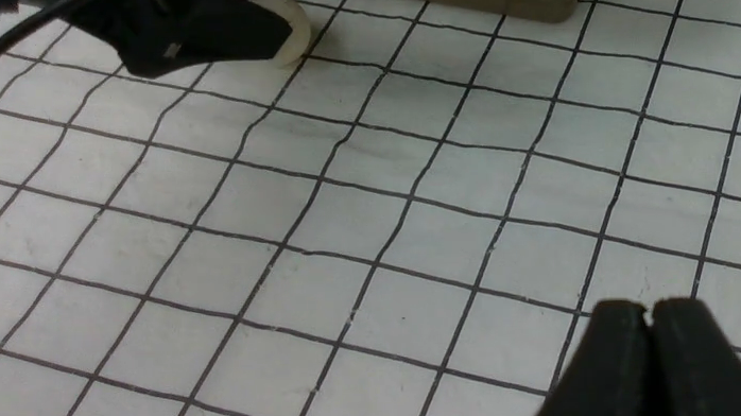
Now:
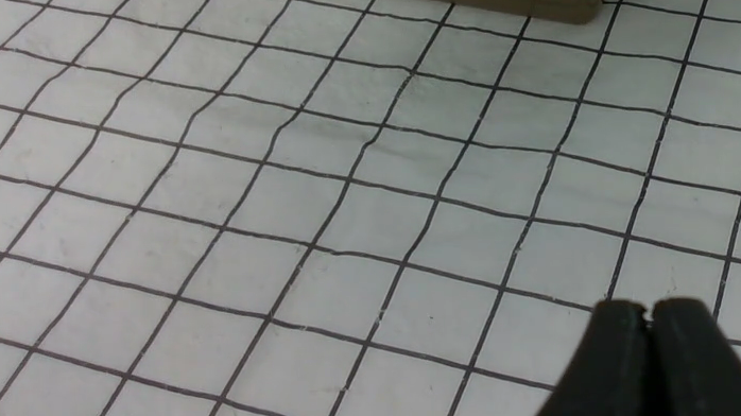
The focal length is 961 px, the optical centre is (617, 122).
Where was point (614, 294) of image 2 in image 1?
[590, 294]
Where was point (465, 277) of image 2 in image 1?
[438, 277]
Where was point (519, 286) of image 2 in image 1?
[492, 286]
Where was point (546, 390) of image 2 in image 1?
[521, 390]
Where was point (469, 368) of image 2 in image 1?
[441, 369]
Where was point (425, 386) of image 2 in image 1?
[396, 387]
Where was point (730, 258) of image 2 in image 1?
[704, 258]
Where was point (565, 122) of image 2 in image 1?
[539, 121]
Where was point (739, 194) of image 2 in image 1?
[713, 194]
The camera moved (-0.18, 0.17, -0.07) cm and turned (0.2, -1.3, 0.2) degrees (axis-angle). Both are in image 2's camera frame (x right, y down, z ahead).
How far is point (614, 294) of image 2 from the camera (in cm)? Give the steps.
In image 1: (590, 294)
Lens distortion: small
With the camera's turn undone = (590, 294) rotated by (-0.2, 1.3, -0.2) degrees = (612, 297)
Disparity in y = 297 - 294 = 3 px, too small to triangulate
Depth: about 42.9 cm
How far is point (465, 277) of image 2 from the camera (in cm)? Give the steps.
In image 1: (438, 277)
Lens distortion: small
With the camera's turn undone = (438, 277) rotated by (-0.2, 1.3, -0.2) degrees = (461, 280)
Disparity in x = 461 - 465 = -4 px, too small to triangulate
Depth: about 43.8 cm
